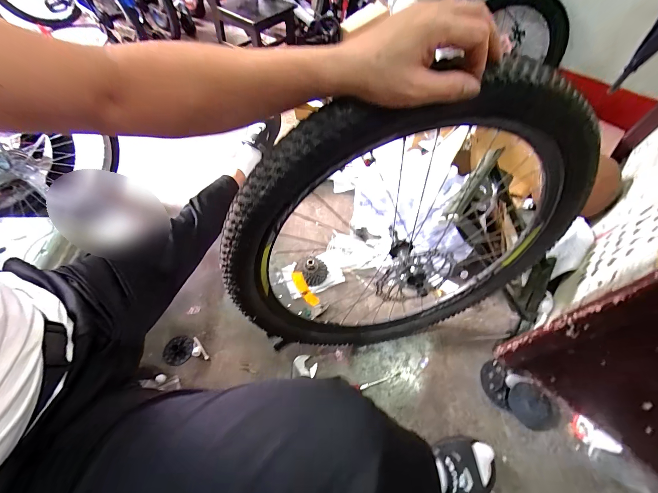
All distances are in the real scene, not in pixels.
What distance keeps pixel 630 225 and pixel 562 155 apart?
520 mm

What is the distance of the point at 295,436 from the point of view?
10.28 inches

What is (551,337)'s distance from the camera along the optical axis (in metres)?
0.594

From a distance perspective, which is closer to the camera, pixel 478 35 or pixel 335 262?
pixel 478 35

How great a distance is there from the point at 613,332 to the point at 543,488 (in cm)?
39.9

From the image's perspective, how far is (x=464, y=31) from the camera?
0.813 ft

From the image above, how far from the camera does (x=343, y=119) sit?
302mm

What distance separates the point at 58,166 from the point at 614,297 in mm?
1404

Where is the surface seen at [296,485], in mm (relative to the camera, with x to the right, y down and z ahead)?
(-28, 207, 246)

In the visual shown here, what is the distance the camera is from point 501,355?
744mm

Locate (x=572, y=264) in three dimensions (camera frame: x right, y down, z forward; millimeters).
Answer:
(731, 54, 856)

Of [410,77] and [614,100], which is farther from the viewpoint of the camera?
[614,100]

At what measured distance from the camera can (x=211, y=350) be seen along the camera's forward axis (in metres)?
0.765

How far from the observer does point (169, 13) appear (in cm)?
148.1

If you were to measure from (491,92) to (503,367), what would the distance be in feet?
2.325

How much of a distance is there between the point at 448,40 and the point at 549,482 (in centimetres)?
88.6

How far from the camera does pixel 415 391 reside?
0.729 meters

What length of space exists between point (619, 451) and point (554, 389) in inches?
6.66

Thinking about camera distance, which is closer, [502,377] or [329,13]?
[502,377]

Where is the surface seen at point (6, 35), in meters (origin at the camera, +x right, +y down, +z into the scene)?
(-0.248, -0.163, 0.220)

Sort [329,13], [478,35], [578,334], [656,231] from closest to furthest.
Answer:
[478,35]
[578,334]
[656,231]
[329,13]

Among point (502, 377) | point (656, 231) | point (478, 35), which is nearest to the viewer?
point (478, 35)

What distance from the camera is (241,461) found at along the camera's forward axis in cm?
26.2
